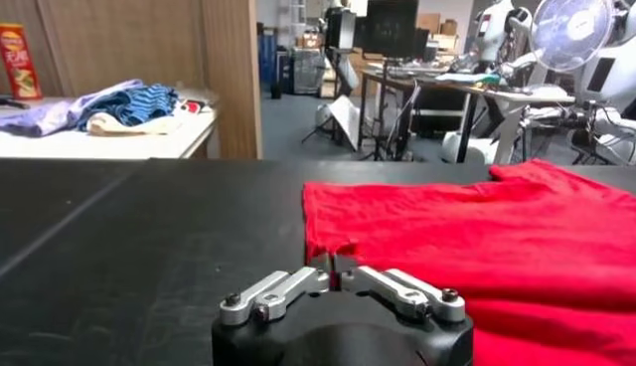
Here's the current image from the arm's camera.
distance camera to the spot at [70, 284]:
274mm.
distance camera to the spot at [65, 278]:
282mm.
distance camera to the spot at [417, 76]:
2353mm.
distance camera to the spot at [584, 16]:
1356mm.
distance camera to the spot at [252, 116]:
954mm.
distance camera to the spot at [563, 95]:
1458mm.
